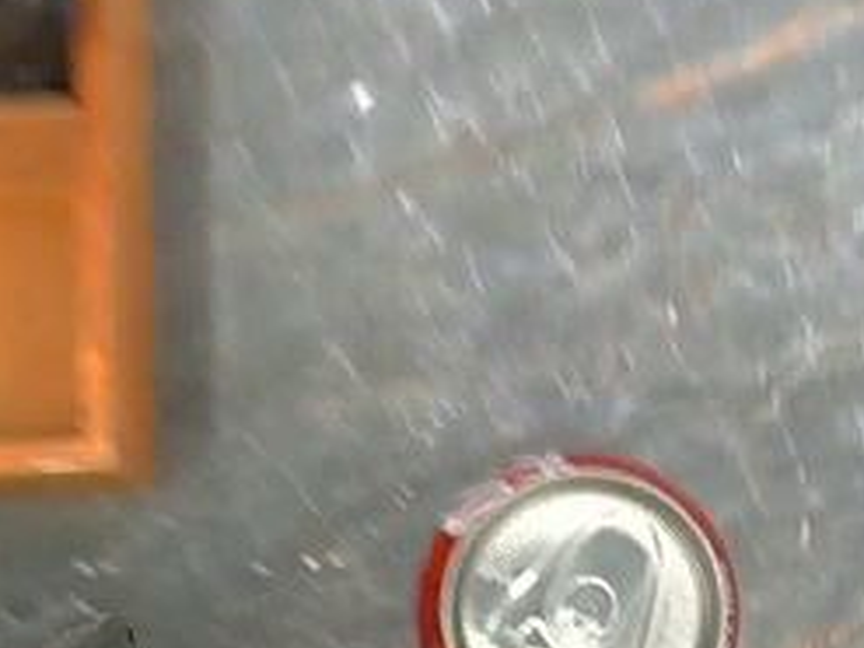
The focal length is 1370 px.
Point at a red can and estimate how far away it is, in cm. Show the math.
Location: (578, 611)
Edges: (418, 616), (739, 616)
Size in the image = 739 - 418 = 321 px
Actual size: about 6.3 cm
Distance from the camera = focal length * actual size / size in the image = 1370 * 6.3 / 321 = 26.9 cm
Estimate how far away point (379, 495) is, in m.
0.37
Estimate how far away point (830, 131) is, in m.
0.39
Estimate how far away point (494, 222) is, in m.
0.39
